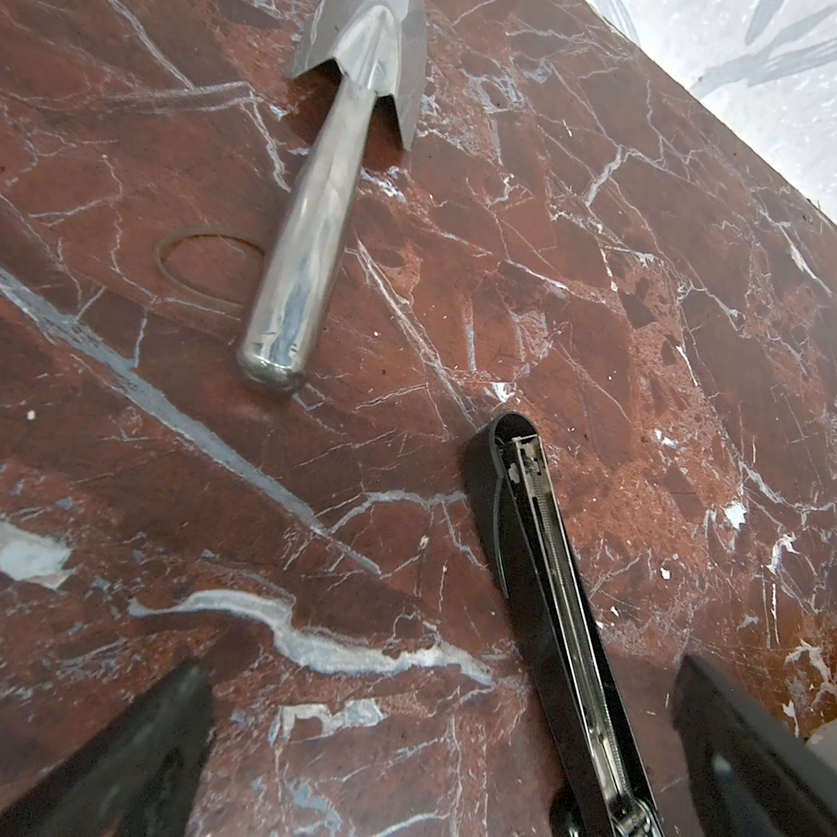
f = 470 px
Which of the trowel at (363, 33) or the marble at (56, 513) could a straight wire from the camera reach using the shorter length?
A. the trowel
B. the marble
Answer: B
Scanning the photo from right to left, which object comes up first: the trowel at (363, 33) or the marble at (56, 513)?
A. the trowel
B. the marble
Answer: A
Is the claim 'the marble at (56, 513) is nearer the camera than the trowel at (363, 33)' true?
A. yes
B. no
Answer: A
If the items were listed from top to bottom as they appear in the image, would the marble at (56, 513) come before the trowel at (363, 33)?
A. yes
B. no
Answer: B
